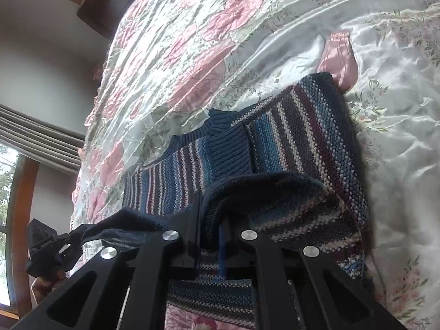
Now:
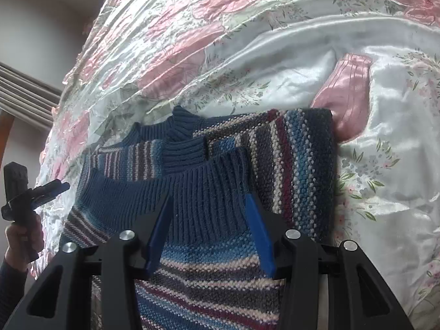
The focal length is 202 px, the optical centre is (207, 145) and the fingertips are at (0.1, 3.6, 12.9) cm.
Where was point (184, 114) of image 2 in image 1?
[219, 113]
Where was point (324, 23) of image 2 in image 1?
[309, 16]
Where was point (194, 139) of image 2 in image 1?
[233, 126]
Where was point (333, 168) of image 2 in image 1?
[344, 107]
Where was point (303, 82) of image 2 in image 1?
[306, 62]
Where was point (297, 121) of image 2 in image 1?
[308, 82]
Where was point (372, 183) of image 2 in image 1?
[375, 110]
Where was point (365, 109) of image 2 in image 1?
[354, 64]
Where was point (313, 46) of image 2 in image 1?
[306, 35]
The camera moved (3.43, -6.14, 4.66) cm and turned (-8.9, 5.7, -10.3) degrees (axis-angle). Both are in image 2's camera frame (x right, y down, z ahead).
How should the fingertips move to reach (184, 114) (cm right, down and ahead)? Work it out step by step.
In image 1: (219, 113)
Lens distortion: small
With the camera's turn undone = (219, 113) rotated by (8.9, -5.7, 10.3) degrees = (208, 81)
Parallax in y = 81 - 114 = -33 px
Pixels from centre = 81 - 145 = -64 px
Depth = (focal length × move down - pixels from centre × move ahead) / parallax = (202 × (-6.14) - (-64) × 4.66) / (-33) = (-1240.28 - (-298.24)) / (-33) = -942.04 / (-33) = 28.5 cm
Right of the camera ≈ -3.4 cm
Down from the camera ≈ -4.3 cm
From the fingertips = (right, down, depth) - fingertips = (-3.4, -4.3, 28.5) - (0.1, 3.6, 12.9) = (-3.5, -7.9, 15.6) cm
Would the fingertips close on that exact spot? no
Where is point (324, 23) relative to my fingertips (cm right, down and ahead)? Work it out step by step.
In image 1: (309, 16)
Lens distortion: too large to triangulate
Depth by eye ≈ 17.1 cm
Right of the camera ≈ 13.4 cm
Down from the camera ≈ -14.0 cm
From the fingertips = (right, down, depth) - fingertips = (13.4, -14.0, 17.1) - (0.1, 3.6, 12.9) = (13.3, -17.6, 4.2) cm
Would the fingertips close on that exact spot? no
